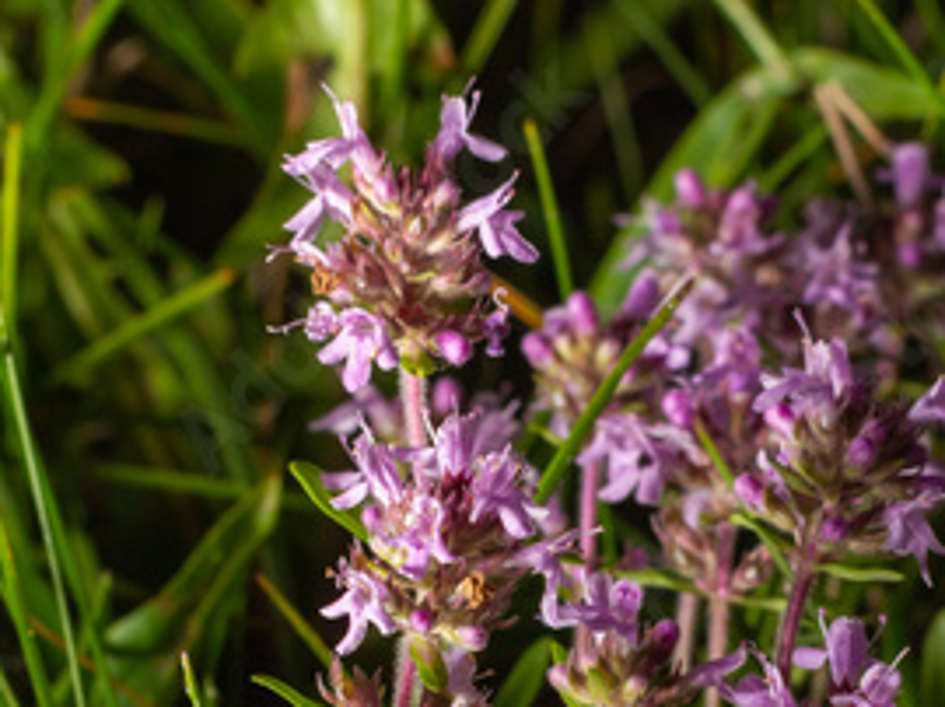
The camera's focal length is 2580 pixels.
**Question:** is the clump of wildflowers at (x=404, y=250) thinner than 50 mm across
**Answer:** yes

